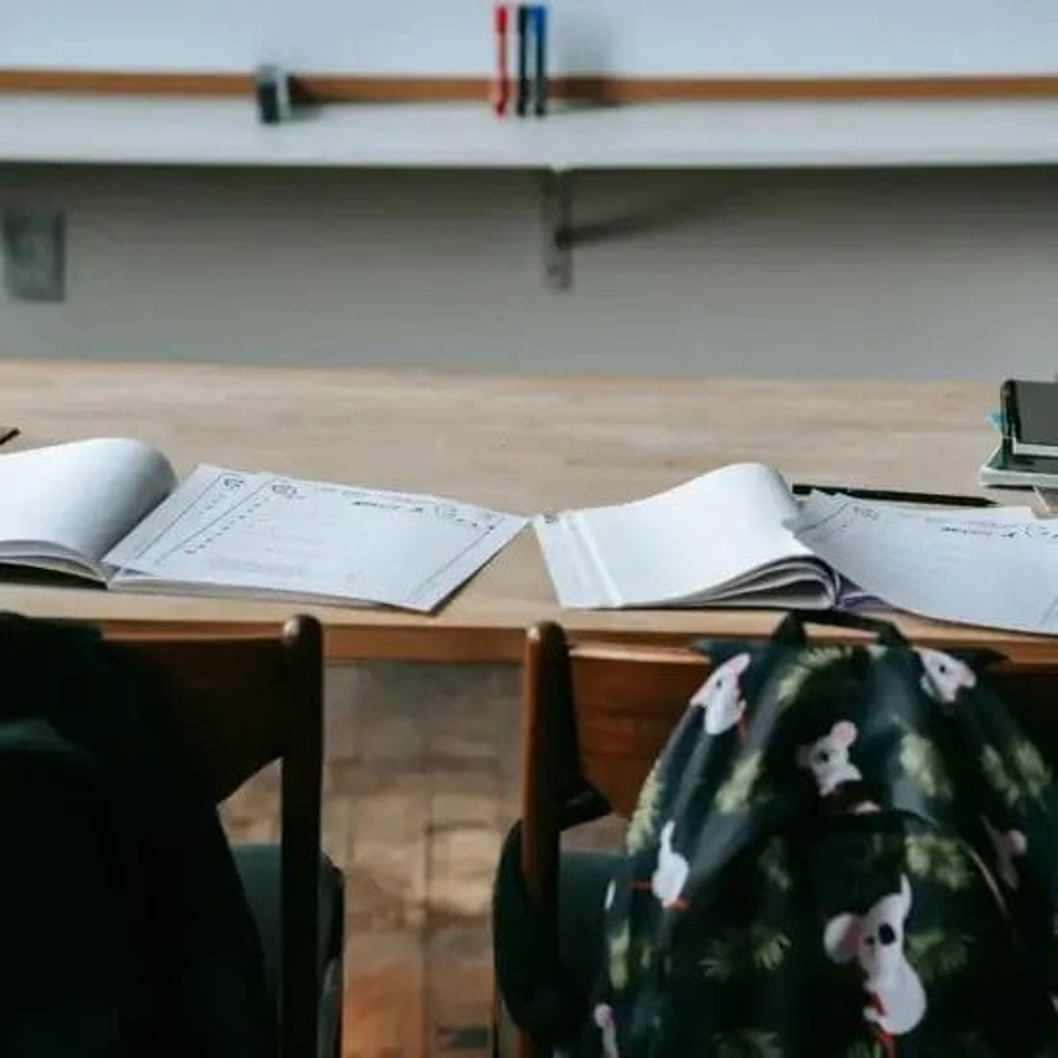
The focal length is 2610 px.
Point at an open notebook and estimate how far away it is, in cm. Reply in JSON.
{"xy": [731, 549], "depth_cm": 191.1}
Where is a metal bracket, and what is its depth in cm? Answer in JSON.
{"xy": [556, 229], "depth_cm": 353.8}
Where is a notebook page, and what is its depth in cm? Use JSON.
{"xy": [312, 541], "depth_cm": 194.9}
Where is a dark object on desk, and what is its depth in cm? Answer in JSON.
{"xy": [893, 495], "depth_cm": 207.7}
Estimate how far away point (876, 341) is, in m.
3.626
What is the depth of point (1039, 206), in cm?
353.6
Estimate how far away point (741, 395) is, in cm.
237.5
